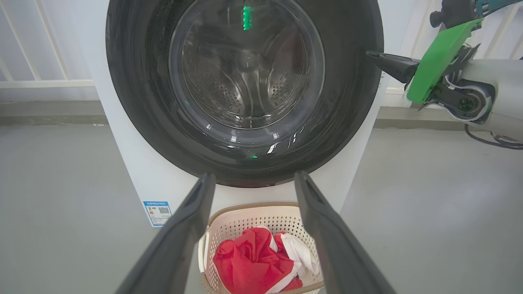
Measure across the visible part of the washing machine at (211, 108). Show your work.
Physical span ≈ 57.1 cm
Edge pixels: (106, 114), (379, 101)
Span in pixels = √((379 - 106)² + (114 - 101)²) = 273 px
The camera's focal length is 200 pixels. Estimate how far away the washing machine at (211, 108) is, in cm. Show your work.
Depth = focal length × physical span / span in pixels = 200 × 57.1 / 273 = 41.8 cm
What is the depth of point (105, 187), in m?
0.767
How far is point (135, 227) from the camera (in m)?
0.621
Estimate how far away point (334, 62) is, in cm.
34.6
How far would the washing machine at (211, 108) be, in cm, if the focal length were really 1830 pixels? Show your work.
Depth = focal length × physical span / span in pixels = 1830 × 57.1 / 273 = 382.8 cm
